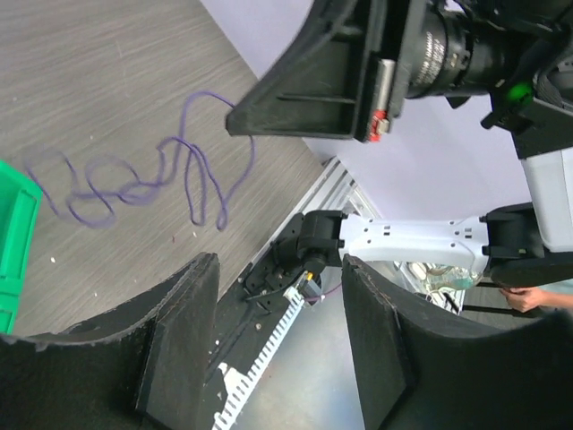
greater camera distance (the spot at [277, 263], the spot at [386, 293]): The spot at [277, 263].
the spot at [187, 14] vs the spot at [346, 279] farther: The spot at [187, 14].
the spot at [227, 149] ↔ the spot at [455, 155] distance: 435 millimeters.
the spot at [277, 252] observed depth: 603 millimeters.
